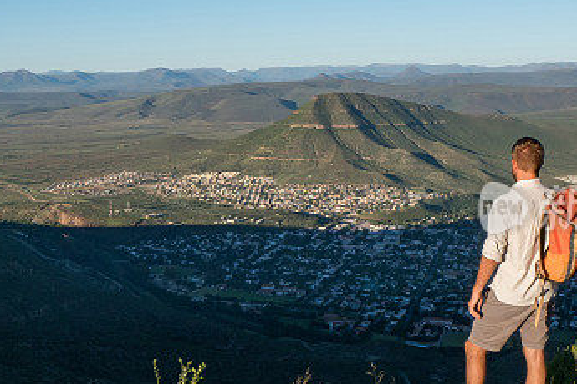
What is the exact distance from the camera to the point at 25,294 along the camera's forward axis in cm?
5131

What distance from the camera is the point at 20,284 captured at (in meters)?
52.8

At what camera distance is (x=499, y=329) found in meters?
6.74

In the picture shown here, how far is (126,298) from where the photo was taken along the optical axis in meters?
60.4

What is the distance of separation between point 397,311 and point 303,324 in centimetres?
1021

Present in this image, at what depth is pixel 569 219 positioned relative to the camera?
646 centimetres

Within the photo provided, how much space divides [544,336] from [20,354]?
33.9 m

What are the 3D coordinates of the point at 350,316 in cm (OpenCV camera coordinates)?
(574, 1250, 6601)

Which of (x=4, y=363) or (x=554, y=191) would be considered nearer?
(x=554, y=191)

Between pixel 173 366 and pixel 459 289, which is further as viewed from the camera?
pixel 459 289

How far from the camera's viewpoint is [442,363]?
48.1m

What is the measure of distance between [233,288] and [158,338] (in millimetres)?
34285

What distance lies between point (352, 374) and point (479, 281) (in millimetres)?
35754

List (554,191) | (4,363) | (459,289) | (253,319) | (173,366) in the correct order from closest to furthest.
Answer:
(554,191) → (4,363) → (173,366) → (253,319) → (459,289)

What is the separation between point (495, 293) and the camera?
22.2 feet

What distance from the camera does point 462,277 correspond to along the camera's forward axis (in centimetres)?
8159

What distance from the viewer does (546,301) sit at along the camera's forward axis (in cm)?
661

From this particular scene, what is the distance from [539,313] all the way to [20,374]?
30693 millimetres

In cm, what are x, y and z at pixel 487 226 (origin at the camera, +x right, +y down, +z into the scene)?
(181, 34, 649)

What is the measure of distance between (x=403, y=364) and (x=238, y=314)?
24.1 m

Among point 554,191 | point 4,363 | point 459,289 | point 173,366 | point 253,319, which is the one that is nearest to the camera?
point 554,191

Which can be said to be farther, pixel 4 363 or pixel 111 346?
pixel 111 346

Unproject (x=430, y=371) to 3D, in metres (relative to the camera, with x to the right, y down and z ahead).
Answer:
(9.13, 12.08, 45.10)
